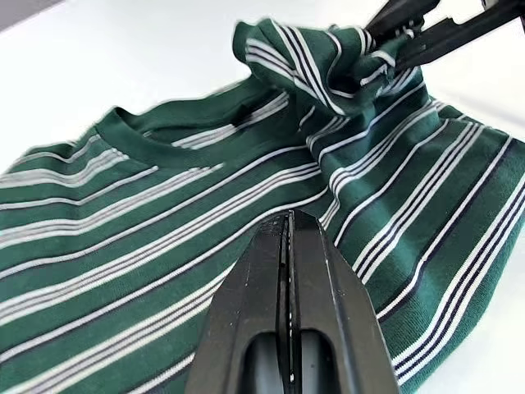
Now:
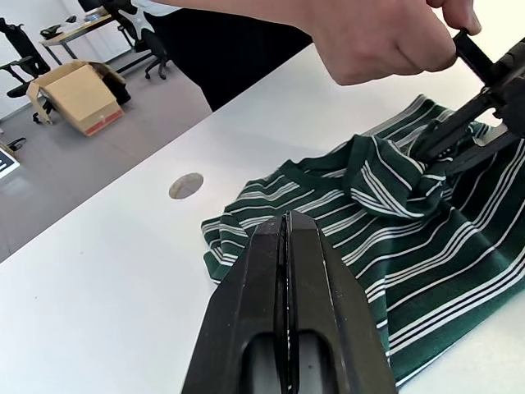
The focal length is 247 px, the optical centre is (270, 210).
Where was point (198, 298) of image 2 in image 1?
out of view
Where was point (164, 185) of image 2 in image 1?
out of view
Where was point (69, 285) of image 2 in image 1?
out of view
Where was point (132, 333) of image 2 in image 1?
out of view
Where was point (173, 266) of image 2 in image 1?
out of view
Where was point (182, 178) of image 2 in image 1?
out of view
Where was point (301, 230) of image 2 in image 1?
on the gripper
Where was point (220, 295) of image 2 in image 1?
on the gripper
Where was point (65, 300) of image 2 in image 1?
out of view
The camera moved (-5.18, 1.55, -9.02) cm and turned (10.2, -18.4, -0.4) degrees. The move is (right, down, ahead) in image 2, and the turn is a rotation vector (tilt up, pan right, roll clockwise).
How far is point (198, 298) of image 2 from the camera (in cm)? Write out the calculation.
In image 1: out of view, so can't triangulate
Depth by eye ~ 24.2 cm
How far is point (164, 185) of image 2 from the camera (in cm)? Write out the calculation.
In image 1: out of view, so can't triangulate
Depth by eye ~ 37.6 cm
